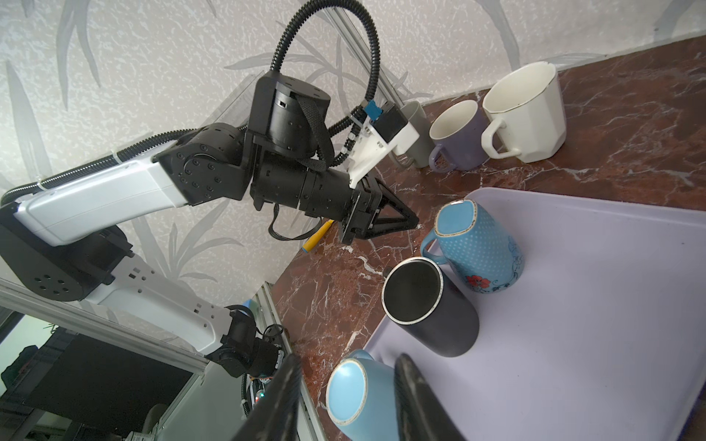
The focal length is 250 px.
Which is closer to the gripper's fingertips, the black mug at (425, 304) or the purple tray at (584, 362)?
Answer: black mug
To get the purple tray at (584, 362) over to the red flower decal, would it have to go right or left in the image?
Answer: left
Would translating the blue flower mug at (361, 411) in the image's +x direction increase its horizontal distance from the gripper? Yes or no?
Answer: Yes.
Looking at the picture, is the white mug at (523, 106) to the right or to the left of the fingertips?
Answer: right
